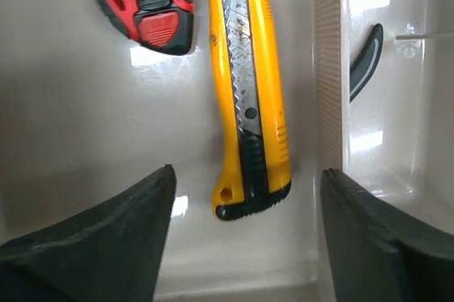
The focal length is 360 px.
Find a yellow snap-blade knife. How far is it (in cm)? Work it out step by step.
Position in the image: (255, 180)
Edges: (212, 64), (278, 60)
Size in the image = sqrt((278 - 212)^2 + (64 - 60)^2) = 66 px
True size ≈ 2.9 cm
Distance from the camera = focal length * true size / size in the image = 360 * 2.9 / 66 = 15.8 cm
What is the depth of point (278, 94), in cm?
16.3
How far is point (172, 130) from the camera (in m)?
0.172
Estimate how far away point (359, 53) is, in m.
0.299
